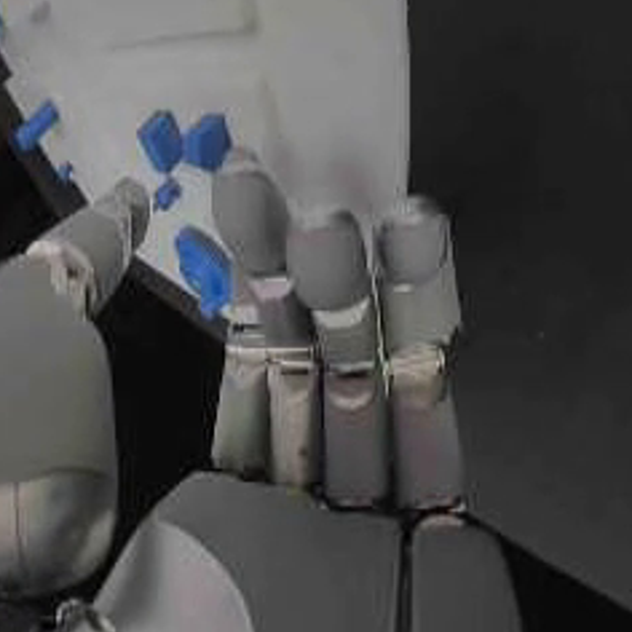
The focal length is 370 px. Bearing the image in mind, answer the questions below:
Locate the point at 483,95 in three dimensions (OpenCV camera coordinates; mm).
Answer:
(52, -48, 93)

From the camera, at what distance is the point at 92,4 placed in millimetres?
118

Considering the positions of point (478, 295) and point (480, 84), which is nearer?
point (480, 84)

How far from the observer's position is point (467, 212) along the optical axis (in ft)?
0.410

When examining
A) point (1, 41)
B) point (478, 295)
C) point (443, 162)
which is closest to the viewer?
point (443, 162)

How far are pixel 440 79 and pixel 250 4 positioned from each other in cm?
6.4

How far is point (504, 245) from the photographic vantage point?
12.5 centimetres

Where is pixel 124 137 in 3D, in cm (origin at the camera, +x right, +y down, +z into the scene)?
(-12.5, -9.6, 20.2)

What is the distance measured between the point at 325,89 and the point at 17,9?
0.190 m

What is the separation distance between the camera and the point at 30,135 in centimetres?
19.1

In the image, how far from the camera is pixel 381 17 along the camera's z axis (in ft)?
0.291

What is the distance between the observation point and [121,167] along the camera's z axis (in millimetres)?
236

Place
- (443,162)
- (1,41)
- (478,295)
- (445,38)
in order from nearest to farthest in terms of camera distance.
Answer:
(445,38) < (443,162) < (478,295) < (1,41)

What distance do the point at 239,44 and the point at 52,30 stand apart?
0.158m

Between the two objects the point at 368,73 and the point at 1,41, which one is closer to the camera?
the point at 368,73

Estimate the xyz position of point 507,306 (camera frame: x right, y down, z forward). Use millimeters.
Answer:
(81, -1, 144)

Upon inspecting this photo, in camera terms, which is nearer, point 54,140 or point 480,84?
point 480,84

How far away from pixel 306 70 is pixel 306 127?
2.0cm

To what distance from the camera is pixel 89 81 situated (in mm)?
175

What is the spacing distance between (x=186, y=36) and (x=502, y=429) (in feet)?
0.769

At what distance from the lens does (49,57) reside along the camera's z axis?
6.99 inches

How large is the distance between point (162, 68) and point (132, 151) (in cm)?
8.8

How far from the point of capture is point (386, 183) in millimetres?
130
